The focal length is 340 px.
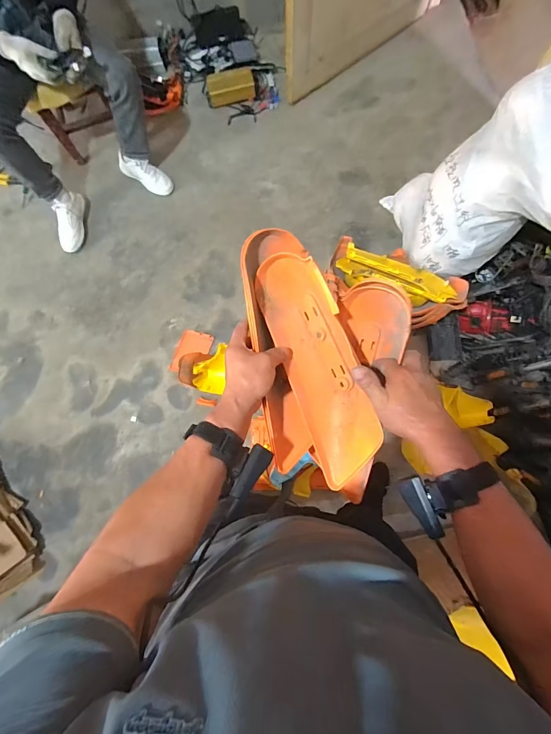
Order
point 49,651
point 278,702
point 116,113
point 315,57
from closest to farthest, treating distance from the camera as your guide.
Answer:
point 278,702 < point 49,651 < point 116,113 < point 315,57

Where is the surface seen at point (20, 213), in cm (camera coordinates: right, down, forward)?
(-108.2, -65.2, 142.5)

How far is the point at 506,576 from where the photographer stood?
299 mm

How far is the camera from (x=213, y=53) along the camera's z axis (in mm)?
1453

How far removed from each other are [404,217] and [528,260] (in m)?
0.444

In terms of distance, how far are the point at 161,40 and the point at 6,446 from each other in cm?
184.3

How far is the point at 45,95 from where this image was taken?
4.022 ft

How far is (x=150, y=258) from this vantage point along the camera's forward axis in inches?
58.98

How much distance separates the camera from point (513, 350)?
1195mm

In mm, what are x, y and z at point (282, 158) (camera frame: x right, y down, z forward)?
(29, -911, 1466)

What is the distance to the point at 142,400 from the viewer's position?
133.7 cm

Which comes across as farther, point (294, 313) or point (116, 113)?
point (116, 113)

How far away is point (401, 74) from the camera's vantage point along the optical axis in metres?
1.420

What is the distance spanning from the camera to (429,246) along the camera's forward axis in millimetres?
1118

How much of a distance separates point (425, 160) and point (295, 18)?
2.268ft

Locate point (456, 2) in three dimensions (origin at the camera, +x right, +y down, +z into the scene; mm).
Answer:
(795, -1605, 1476)

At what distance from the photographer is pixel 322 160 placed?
4.699ft

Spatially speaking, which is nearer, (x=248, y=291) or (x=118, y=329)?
(x=248, y=291)

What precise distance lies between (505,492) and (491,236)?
96.0 cm

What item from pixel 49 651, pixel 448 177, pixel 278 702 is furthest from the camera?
pixel 448 177

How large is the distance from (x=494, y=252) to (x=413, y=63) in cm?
94.2

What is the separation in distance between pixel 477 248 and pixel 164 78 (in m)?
1.544

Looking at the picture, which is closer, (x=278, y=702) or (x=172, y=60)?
(x=278, y=702)
